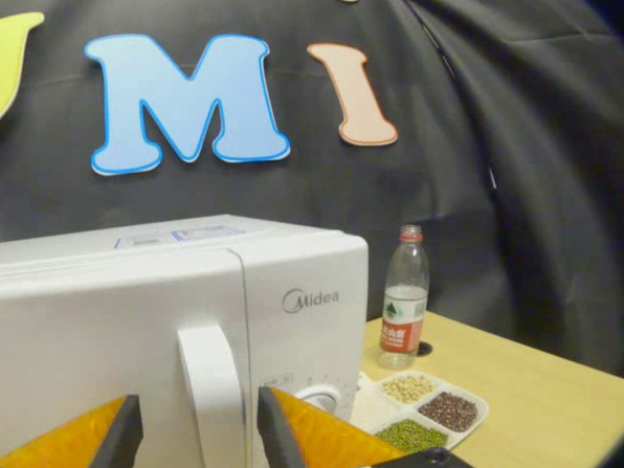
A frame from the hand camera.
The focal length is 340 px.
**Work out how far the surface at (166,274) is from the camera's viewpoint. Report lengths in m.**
0.137m or so.

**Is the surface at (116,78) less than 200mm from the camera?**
nope

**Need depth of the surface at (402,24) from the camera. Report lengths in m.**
It's 0.893m away.

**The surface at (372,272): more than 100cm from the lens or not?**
nope

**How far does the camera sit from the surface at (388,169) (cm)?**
It's roughly 74.7cm from the lens.

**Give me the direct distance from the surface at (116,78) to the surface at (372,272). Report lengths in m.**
Looks like 0.649m.

